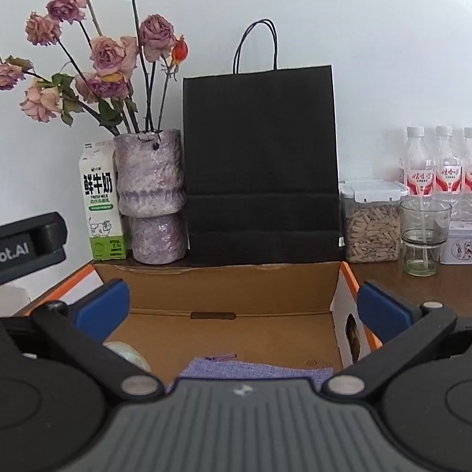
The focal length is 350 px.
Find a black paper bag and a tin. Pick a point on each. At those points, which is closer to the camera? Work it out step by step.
Black paper bag: pixel (263, 165), depth ≈ 55.7 cm
Tin: pixel (468, 245), depth ≈ 49.2 cm
Compare the depths: 49.2 < 55.7
Closer to the camera: tin
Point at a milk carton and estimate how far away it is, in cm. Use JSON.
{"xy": [102, 208], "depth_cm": 63.6}
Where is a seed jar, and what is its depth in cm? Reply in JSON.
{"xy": [372, 227], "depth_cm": 54.5}
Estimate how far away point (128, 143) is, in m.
0.57
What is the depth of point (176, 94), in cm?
64.9
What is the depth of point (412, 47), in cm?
56.7
